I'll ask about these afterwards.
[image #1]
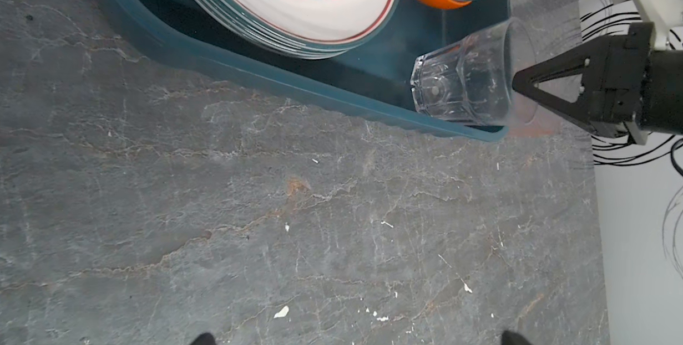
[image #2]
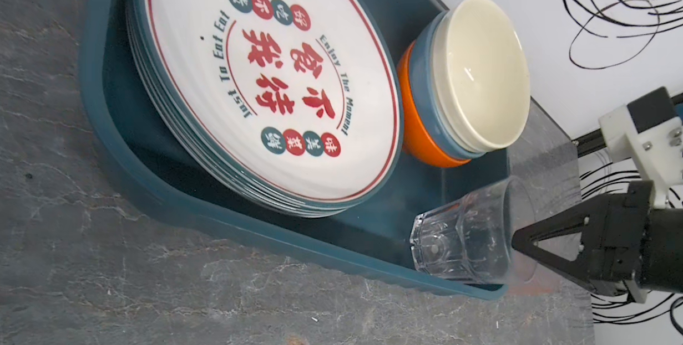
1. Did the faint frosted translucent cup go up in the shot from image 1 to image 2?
no
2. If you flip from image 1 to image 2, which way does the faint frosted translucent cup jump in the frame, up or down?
down
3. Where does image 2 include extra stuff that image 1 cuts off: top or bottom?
top
